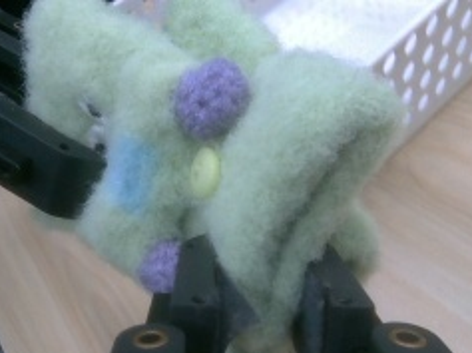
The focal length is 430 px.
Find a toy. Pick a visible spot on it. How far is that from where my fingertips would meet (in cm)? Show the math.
Where the fingertips would meet: pixel (246, 264), depth ≈ 11.2 cm
Toy: pixel (239, 128), depth ≈ 10.4 cm
Forward = object depth − fingertip depth = 10.4 − 11.2 = -0.8 cm
Right of the fingertips ≈ -0.2 cm
Down from the fingertips ≈ -3.3 cm
Straight-line distance = √(forward² + right² + down²) = √((-0.8)² + (-0.2)² + (-3.3)²) = 3.4 cm
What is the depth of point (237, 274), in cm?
8.6
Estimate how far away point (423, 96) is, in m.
0.228
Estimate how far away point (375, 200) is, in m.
0.239
